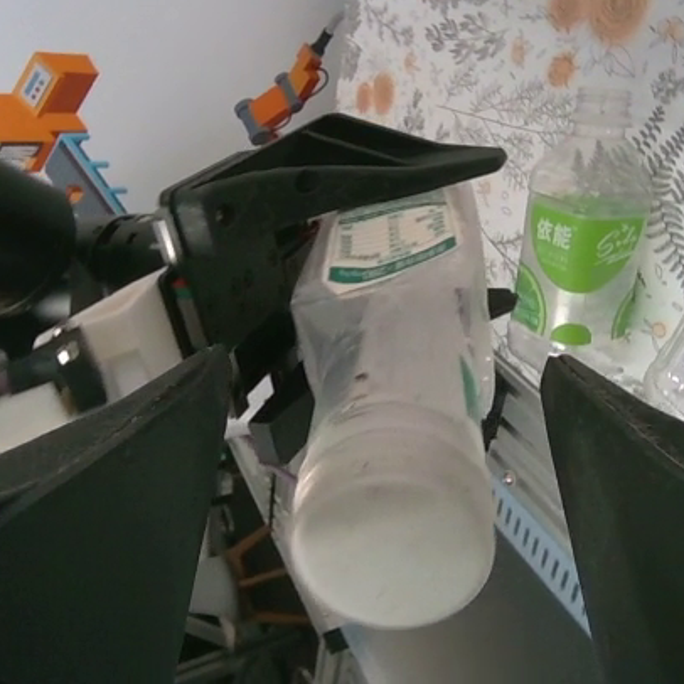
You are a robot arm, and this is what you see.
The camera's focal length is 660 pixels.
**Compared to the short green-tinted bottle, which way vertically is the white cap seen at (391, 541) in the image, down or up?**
down

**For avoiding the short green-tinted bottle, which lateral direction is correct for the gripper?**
left

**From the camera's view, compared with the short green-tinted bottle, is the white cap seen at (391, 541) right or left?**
left

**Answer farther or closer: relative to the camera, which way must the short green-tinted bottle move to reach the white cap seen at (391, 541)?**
closer

